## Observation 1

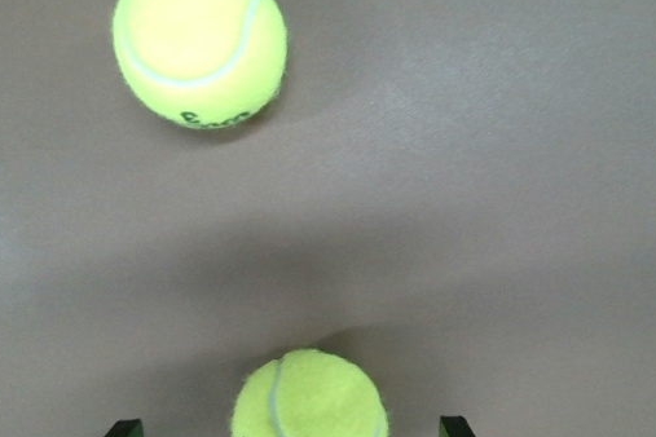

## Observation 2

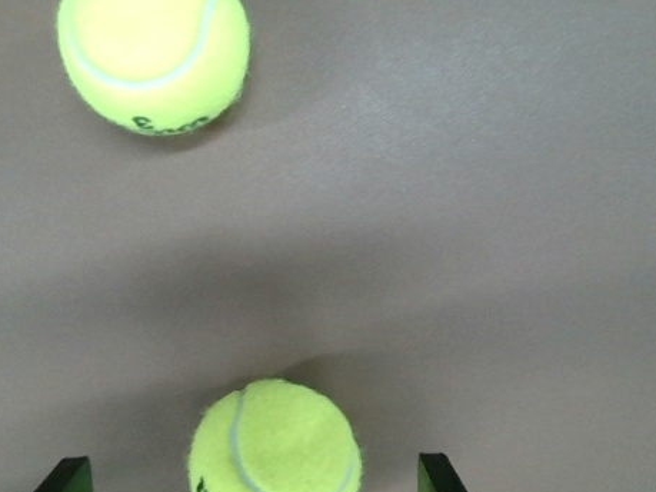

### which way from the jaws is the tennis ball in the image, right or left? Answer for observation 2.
left

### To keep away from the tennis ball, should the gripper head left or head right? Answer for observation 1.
right

